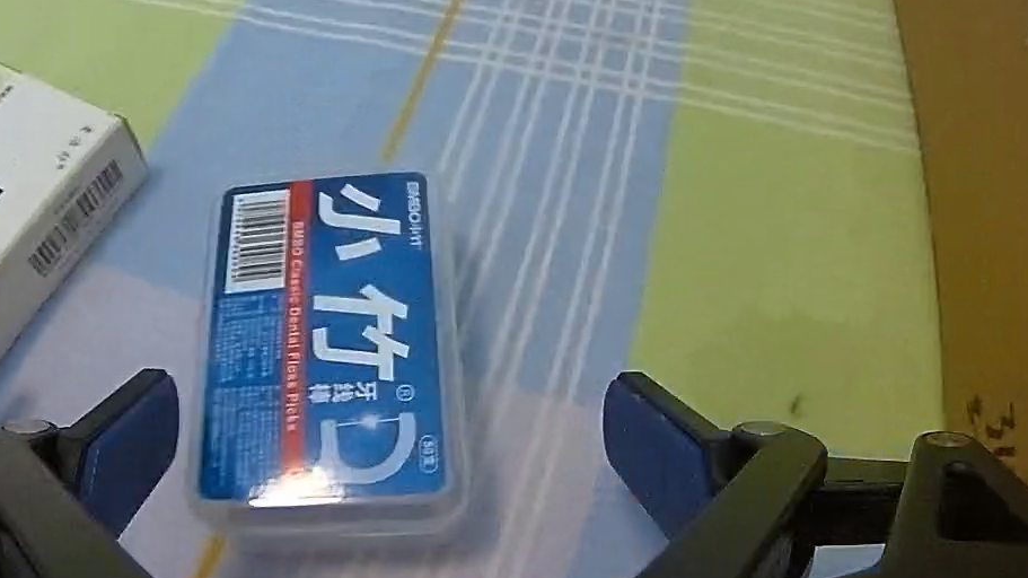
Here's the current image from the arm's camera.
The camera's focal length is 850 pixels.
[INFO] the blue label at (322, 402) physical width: 4.7 cm
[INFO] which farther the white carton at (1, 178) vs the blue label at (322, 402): the white carton
